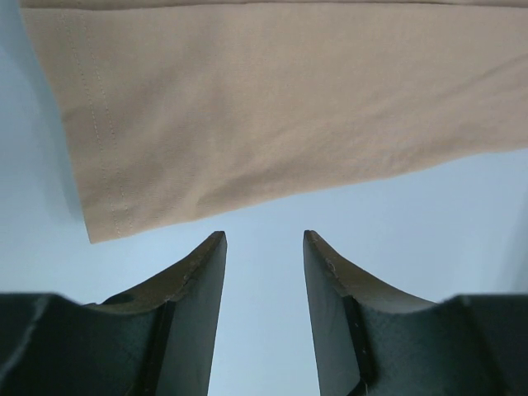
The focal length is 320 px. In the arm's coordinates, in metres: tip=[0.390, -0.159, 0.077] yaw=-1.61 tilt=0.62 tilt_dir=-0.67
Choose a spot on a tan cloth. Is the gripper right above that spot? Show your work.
Tan cloth: pixel (211, 109)
Spot straight below the gripper: (224, 193)
Gap right in the picture ≈ -0.005 m
Gap up in the picture ≈ 0.052 m
Picture right, in the arm's axes = (cos(yaw), sin(yaw)) = (cos(-1.61), sin(-1.61)) = (-0.039, -0.999)
Picture up, in the arm's axes = (-sin(yaw), cos(yaw)) = (0.999, -0.039)
Move = gap right × picture right + gap up × picture up = -0.005 × (-0.039, -0.999) + 0.052 × (0.999, -0.039) = (0.052, 0.003) m
New position = tip + move = (0.390, -0.159) + (0.052, 0.003) = (0.442, -0.156) m
Distance to move = √(0.052² + 0.003²) = 0.052 m
Lined up (within 0.02 m)? 0.052 ≥ 0.02, so no
